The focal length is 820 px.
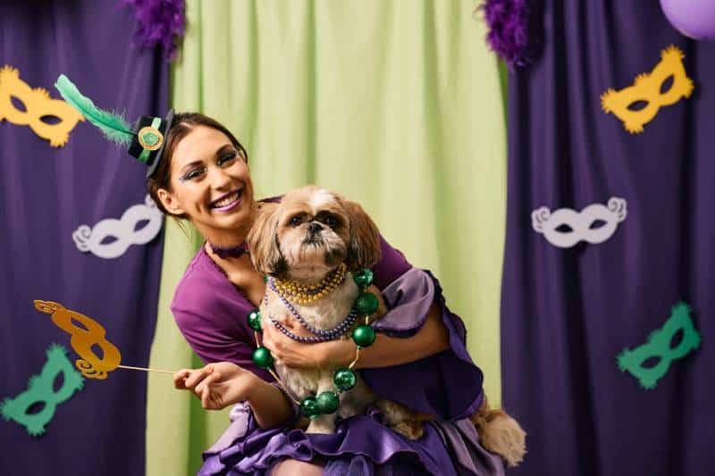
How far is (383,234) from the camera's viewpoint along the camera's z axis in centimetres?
290

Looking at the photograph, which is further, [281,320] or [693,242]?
[693,242]

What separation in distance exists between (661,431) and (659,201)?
80cm

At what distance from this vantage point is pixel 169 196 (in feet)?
6.02

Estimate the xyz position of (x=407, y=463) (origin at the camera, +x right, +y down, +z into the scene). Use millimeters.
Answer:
(100, 445, 1610)

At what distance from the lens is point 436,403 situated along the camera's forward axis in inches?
66.1

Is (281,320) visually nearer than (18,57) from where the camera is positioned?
Yes

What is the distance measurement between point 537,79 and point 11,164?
6.32 ft

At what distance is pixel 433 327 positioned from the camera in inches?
66.3

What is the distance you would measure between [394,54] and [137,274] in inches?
47.9

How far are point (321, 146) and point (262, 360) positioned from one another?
1427mm

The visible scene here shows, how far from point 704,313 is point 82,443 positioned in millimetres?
2265

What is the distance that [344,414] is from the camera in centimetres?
163

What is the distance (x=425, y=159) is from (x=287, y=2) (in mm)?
765

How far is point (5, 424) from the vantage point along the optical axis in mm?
2988

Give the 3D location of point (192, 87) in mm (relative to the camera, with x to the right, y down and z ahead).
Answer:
(-591, -541, 2920)

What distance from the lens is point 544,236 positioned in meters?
2.87

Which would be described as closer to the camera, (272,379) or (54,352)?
(272,379)

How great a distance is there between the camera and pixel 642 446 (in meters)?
2.84

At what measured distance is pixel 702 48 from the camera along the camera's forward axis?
283cm

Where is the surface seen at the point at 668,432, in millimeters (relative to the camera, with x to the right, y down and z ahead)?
(1083, 680, 2844)
